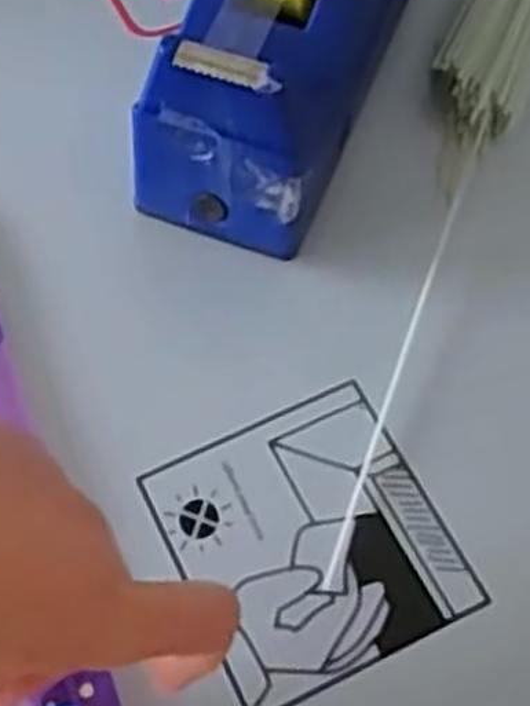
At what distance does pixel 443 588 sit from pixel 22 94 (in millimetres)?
281

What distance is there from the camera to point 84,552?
27.9 centimetres

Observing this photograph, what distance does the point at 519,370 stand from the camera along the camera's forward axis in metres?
0.409

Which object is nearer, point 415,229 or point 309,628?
point 309,628

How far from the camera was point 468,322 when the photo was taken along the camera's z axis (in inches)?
16.47

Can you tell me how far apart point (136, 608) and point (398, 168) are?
0.250 meters

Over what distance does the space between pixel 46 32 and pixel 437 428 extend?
260 mm

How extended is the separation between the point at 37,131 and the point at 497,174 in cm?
20.3

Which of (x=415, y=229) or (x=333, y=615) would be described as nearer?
(x=333, y=615)

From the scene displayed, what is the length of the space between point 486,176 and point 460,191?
14 mm

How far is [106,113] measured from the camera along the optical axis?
1.553 ft

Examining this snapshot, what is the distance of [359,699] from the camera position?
0.356m

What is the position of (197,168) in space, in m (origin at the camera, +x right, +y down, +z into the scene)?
(-0.025, -0.069, 0.388)

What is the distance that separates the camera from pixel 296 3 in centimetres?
38.4

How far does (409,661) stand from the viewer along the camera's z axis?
14.24 inches

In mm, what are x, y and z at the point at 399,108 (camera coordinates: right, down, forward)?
(62, -114, 488)

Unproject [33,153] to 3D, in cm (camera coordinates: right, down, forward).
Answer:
(-10.4, -9.0, 46.5)

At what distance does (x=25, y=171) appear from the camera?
0.463 metres

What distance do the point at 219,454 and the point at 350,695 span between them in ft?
0.305

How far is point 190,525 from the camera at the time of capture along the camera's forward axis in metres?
0.380
